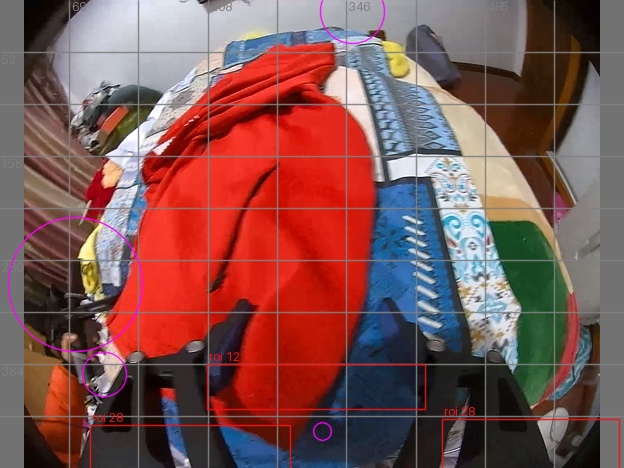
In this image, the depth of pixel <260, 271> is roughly 12.8 cm.
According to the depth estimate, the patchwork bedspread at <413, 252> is 14.6 cm from the camera.
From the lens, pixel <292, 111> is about 25.7 cm away.
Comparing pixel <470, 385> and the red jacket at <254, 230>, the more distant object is the red jacket at <254, 230>.
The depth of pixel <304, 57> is 27.7 cm.
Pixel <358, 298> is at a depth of 13.1 cm.
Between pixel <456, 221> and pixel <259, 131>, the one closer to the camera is pixel <456, 221>.
